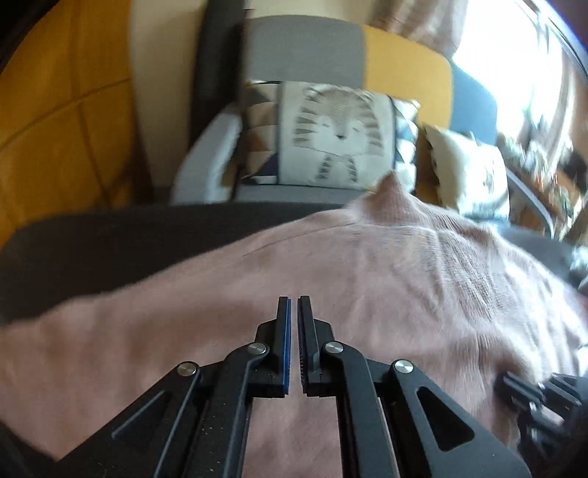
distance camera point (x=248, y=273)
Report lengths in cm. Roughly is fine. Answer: 17 cm
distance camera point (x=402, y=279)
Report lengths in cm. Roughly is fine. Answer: 18 cm
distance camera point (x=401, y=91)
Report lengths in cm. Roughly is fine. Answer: 56 cm
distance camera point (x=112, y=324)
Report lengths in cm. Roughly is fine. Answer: 13 cm
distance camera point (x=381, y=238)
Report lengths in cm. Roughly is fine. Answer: 21 cm
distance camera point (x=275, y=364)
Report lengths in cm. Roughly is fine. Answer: 7 cm
